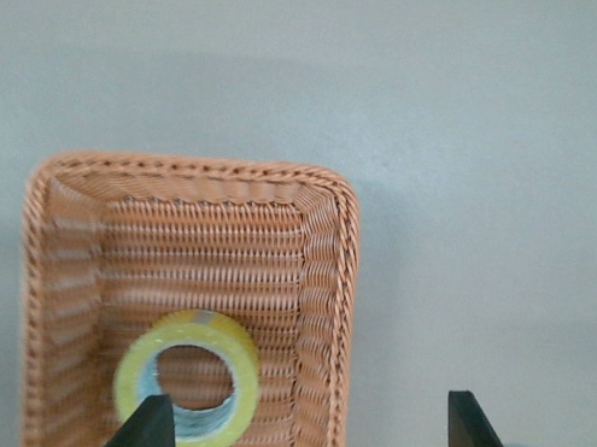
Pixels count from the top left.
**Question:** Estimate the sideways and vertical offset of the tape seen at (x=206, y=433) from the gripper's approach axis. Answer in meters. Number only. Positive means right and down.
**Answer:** (-0.096, 0.127)

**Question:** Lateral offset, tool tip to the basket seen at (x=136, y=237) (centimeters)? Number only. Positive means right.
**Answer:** -16.1

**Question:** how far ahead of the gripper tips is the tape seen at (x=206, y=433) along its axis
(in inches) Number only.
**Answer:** 7.8

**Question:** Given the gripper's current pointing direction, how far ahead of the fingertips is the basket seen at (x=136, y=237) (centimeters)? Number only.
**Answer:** 23.9

